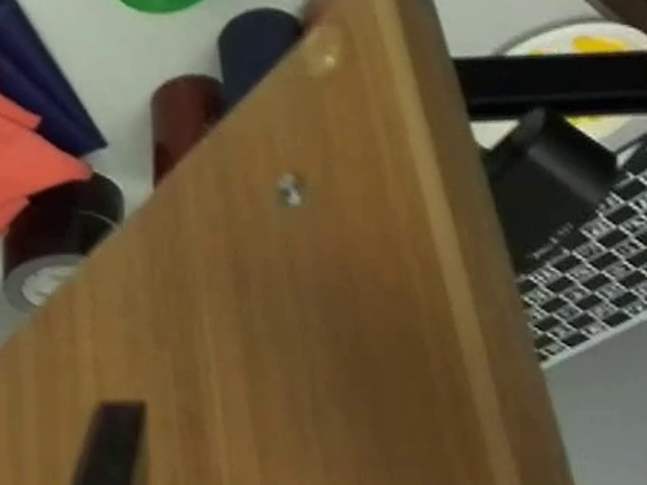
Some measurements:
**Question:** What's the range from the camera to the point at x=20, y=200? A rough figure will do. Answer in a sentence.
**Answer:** The point at x=20, y=200 sits about 99 centimetres away.

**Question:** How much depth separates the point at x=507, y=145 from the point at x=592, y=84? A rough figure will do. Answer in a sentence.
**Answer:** The point at x=592, y=84 is 9 centimetres farther back.

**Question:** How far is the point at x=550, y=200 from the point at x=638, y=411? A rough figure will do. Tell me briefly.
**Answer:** Best guess: 105 centimetres.

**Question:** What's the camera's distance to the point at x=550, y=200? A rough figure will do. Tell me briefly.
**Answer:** About 40 centimetres.

